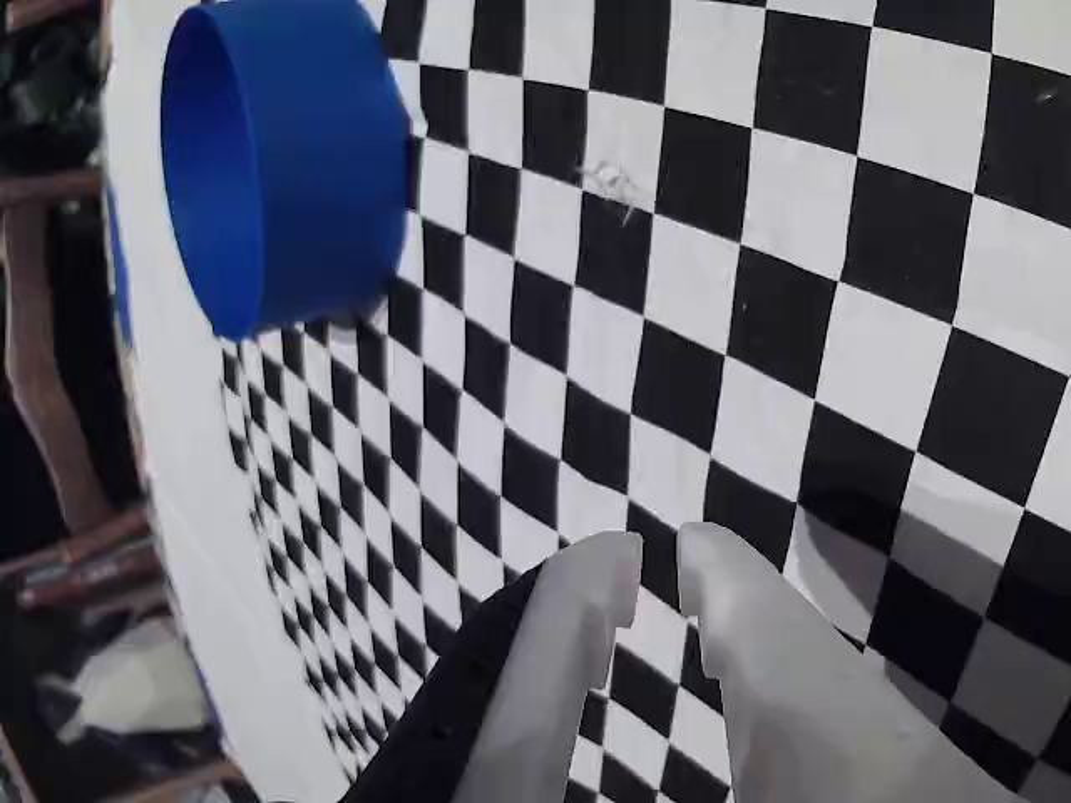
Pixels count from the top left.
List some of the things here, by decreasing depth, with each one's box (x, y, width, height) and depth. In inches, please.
- white plastic bag: [60, 617, 149, 124]; 48.3 in
- wooden chair: [0, 171, 112, 361]; 28.3 in
- blue plastic cylinder: [161, 0, 247, 340]; 7.7 in

